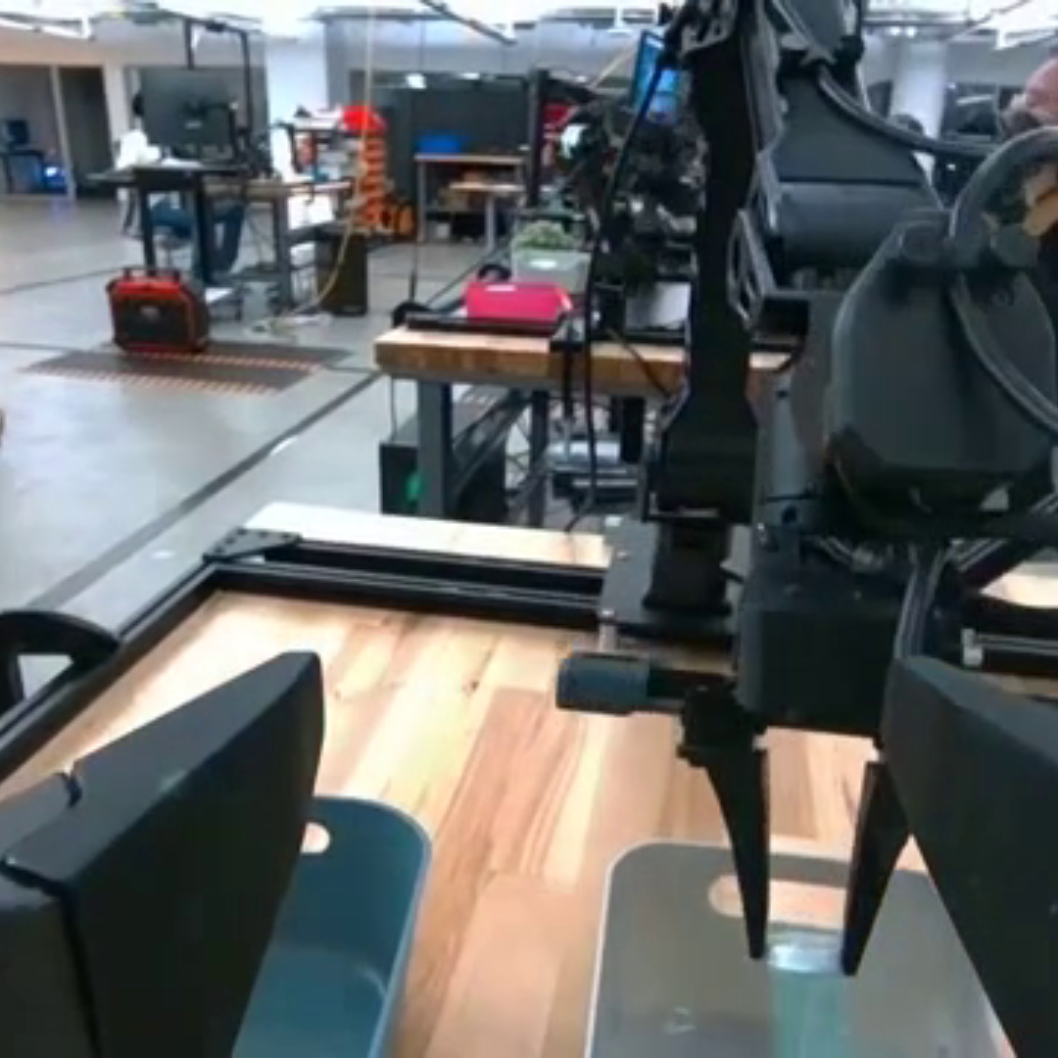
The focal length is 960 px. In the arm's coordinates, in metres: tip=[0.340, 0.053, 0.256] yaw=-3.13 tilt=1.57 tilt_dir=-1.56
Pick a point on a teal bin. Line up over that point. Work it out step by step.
Teal bin: pixel (327, 1000)
Where the gripper would land: below the picture
Gap right in the picture ~ -0.095 m
Gap up in the picture ~ 0.207 m
Picture right, in the arm's axes = (cos(yaw), sin(yaw)) = (cos(-3.13), sin(-3.13)) = (-1.000, -0.012)
Picture up, in the arm's axes = (-sin(yaw), cos(yaw)) = (0.012, -1.000)
Move = gap right * picture right + gap up * picture up = -0.095 * (-1.000, -0.012) + 0.207 * (0.012, -1.000) = (0.097, -0.206) m
Target = tip + move = (0.340, 0.053) + (0.097, -0.206) = (0.437, -0.153) m
Distance to move = sqrt(0.097**2 + (-0.206)**2) = 0.228 m
Lined up before moving (within 0.02 m)? 0.228 >= 0.02, so no
